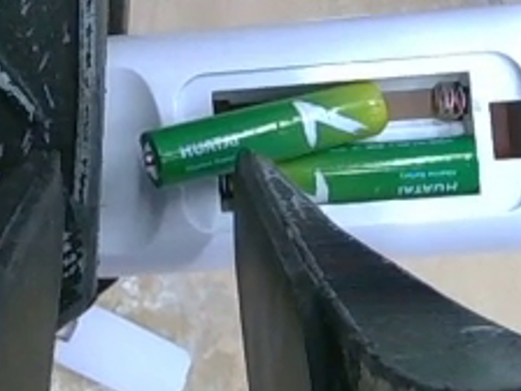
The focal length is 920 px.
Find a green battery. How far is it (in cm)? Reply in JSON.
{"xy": [310, 122], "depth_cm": 15.7}
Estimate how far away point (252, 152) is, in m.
0.142
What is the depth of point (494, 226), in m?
0.160
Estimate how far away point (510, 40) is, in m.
0.160
